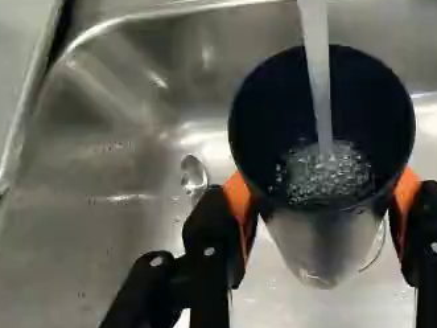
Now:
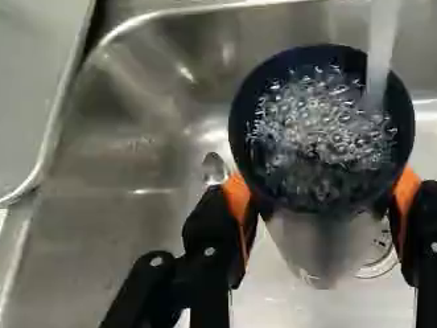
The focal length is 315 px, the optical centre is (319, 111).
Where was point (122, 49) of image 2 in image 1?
[89, 56]
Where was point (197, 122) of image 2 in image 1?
[172, 126]
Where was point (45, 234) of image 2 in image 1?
[12, 244]
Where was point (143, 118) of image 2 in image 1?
[114, 124]
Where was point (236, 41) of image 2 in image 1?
[207, 44]
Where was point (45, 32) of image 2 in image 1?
[10, 41]
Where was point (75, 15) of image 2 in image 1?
[41, 23]
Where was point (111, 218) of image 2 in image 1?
[83, 226]
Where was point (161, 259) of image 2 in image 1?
on the gripper
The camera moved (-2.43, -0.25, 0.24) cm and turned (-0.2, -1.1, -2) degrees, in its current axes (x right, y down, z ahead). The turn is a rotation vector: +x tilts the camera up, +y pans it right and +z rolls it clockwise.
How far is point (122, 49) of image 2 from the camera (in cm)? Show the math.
Same point in image 1: (89, 56)
Lens distortion: small
Corrected for the turn = (89, 56) rotated by (0.2, 1.1, 2) degrees = (100, 48)
Shift in x = 100 - 122 = -22 px
Pixels from centre = 100 - 319 = -219 px
Depth = (focal length × move right - pixels from centre × move ahead) / shift = (315 × (-2.43) - (-219) × 0.24) / (-22) = (-765.45 - (-52.56)) / (-22) = -712.89 / (-22) = 32.4 cm
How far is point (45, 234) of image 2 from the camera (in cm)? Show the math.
Same point in image 1: (12, 244)
Lens distortion: too large to triangulate
Depth ≈ 24.0 cm
